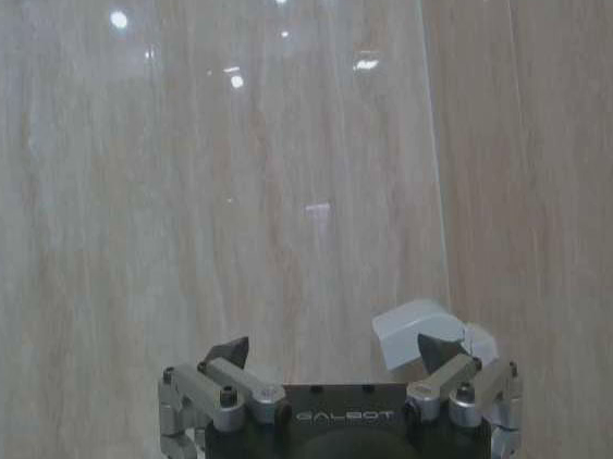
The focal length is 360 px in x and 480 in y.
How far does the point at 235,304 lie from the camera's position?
0.602 meters

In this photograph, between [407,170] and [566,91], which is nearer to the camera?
[566,91]

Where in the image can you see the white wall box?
[431, 331]

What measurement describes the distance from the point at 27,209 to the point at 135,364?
28.2 cm

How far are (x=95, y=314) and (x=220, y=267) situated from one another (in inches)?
8.78

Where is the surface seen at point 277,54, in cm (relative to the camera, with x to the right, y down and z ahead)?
(-5.0, -23.0, 63.2)

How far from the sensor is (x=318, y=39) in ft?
2.065

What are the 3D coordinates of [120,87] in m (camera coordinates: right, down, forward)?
(-0.329, -0.188, 0.645)

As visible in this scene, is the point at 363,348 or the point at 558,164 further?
the point at 363,348

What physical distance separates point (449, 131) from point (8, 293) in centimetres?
76.8

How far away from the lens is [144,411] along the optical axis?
597 millimetres

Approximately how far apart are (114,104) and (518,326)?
68.2 centimetres

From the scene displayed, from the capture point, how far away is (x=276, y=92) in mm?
626

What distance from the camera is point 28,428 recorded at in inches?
23.88

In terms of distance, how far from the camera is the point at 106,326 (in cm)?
61.2

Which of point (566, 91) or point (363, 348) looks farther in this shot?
point (363, 348)

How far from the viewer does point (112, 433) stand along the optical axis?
0.597m

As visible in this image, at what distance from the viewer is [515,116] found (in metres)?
0.378
